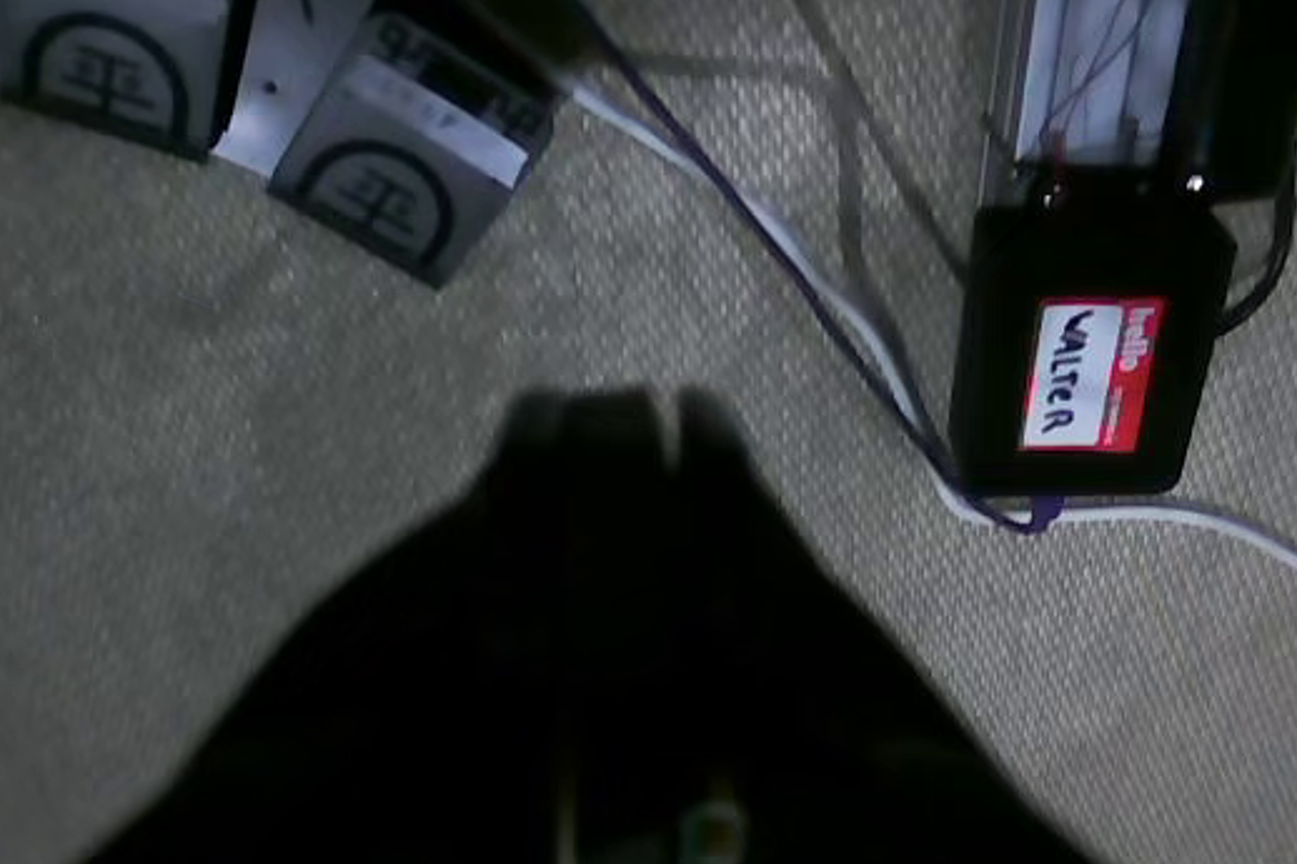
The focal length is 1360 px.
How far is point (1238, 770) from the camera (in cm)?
86.6
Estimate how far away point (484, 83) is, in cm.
58.0
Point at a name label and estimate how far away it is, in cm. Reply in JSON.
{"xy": [1095, 371], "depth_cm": 58.6}
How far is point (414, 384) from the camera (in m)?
0.703
